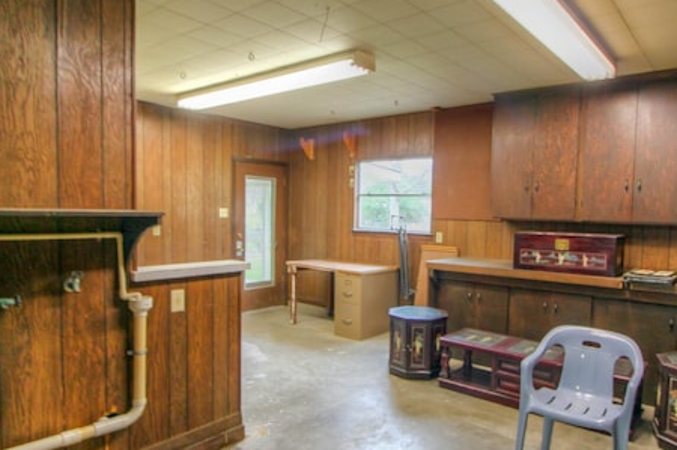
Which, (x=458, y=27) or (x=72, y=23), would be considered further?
(x=458, y=27)

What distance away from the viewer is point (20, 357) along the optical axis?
7.08ft

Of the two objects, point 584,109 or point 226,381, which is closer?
point 226,381

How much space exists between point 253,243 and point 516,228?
3635 mm

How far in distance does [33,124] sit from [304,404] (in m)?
2.44

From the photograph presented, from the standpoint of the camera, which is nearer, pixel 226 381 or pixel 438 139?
pixel 226 381

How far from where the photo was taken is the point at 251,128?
6.54 meters

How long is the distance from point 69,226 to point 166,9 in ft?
5.06

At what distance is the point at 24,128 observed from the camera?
2.19 meters

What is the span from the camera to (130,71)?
2.51m

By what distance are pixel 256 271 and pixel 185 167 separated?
5.70ft

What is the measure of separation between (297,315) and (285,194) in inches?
72.2

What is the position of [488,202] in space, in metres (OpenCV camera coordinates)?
(1.61, -0.24, 4.88)

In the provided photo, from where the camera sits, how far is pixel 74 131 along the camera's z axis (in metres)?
2.33

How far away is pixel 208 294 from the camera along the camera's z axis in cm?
280

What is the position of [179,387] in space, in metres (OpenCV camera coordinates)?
(-0.88, 0.92, 2.68)

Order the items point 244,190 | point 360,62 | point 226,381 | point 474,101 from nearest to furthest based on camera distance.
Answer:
point 226,381, point 360,62, point 474,101, point 244,190

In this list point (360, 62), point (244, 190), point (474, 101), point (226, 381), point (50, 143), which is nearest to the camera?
point (50, 143)

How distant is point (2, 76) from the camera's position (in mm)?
2134

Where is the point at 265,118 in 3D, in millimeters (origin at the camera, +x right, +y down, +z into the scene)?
(-921, -1375, 6197)

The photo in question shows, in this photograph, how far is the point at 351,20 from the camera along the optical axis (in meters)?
2.97

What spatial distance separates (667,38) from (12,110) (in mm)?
3748

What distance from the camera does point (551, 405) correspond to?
7.79 ft
